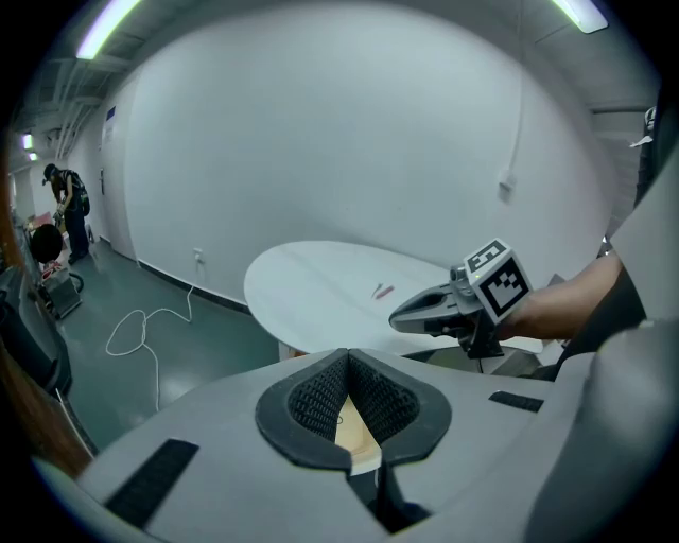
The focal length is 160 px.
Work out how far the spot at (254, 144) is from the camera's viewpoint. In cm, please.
62.9
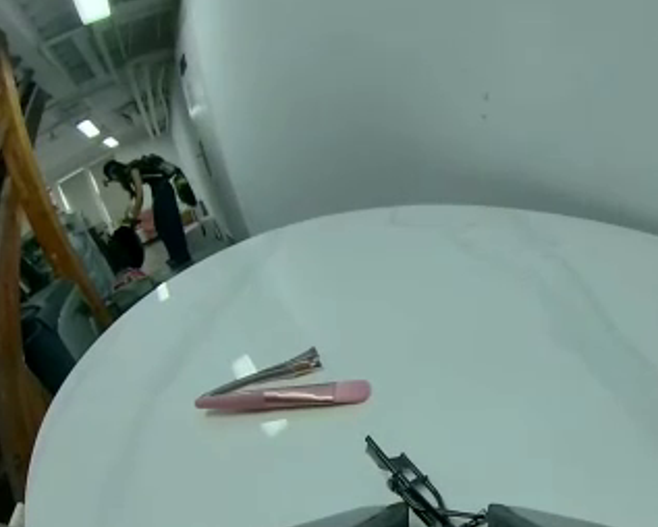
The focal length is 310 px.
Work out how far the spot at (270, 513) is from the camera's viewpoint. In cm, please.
12.4
